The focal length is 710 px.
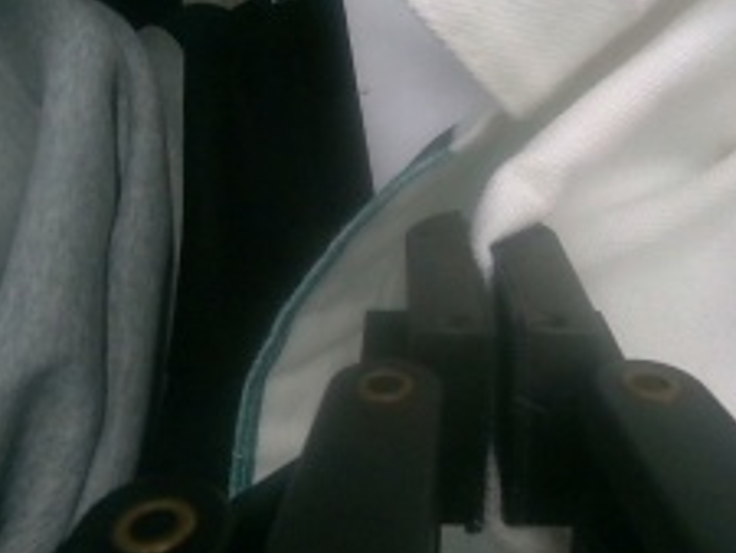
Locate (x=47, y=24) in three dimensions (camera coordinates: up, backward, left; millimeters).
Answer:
(100, -282, 126)

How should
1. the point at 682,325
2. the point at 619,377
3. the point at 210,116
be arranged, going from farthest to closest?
the point at 210,116
the point at 682,325
the point at 619,377

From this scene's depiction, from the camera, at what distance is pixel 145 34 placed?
37.1 centimetres

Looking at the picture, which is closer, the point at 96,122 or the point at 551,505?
the point at 551,505

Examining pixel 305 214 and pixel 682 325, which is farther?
pixel 305 214

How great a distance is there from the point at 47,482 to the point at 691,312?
0.610ft

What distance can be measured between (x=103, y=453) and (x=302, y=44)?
0.198 m

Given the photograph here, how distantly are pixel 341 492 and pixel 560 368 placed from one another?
0.096 ft

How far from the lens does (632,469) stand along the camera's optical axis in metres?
0.060

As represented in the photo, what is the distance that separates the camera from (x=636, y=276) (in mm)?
154

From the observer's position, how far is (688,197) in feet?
0.506

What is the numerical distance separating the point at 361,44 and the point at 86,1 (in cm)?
15.9

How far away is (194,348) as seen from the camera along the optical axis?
267mm

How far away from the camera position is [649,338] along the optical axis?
0.488ft

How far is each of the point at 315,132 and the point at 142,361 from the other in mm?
120

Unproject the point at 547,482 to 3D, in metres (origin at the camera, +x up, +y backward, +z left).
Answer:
(-0.022, -0.077, -0.020)

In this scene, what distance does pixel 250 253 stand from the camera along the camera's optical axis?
284 mm

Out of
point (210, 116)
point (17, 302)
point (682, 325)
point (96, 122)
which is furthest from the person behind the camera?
point (210, 116)

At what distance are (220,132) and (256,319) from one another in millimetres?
91

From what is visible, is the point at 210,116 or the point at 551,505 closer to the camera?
the point at 551,505

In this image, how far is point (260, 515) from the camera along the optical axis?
0.210 ft

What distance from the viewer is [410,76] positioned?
199mm

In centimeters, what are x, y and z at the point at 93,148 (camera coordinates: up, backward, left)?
(4.5, -25.4, 9.6)
